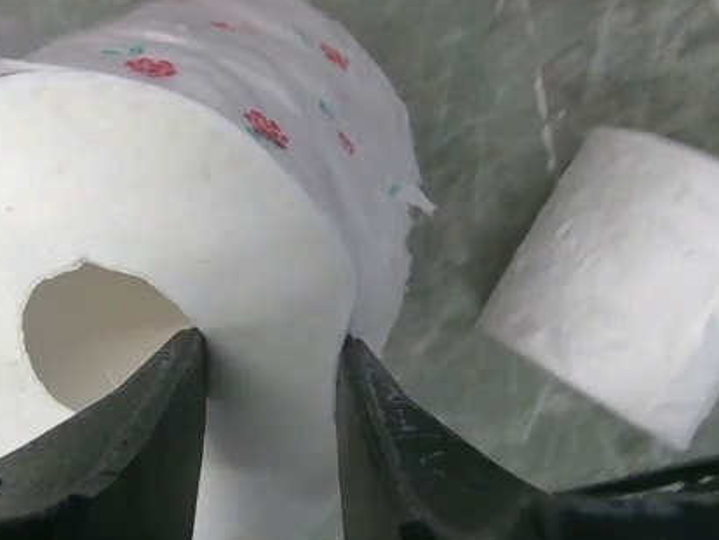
Q: If I'm looking through this camera, how far away is the point at (x=328, y=486)? I need it in cm.
A: 16.1 cm
Q: Camera distance of the point at (x=208, y=354)? I need it in cm.
A: 14.0 cm
Q: Need depth of the point at (x=537, y=154) from the camera. I need it in cm.
A: 38.1 cm
Q: I'd like the distance from the camera to the point at (x=204, y=100). I need it in cm.
A: 11.7 cm
Q: Less than 50 cm between the lens and the point at (x=681, y=204)?
A: yes
Q: Say which is nearer to the lens: the point at (x=291, y=263) or the point at (x=486, y=359).
A: the point at (x=291, y=263)
Q: I'd like to know the distance between the point at (x=204, y=100) and the point at (x=328, y=486). I need it in cm.
A: 8.7 cm
